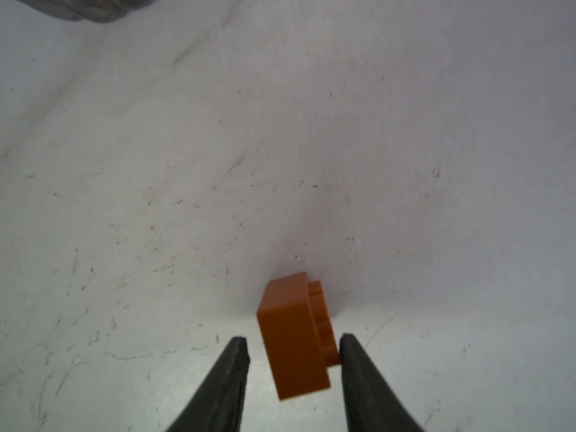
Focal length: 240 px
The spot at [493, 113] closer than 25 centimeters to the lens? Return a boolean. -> True
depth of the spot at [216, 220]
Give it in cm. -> 11.6
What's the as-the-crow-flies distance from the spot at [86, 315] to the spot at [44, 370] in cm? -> 3.6
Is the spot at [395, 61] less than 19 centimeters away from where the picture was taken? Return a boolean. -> True
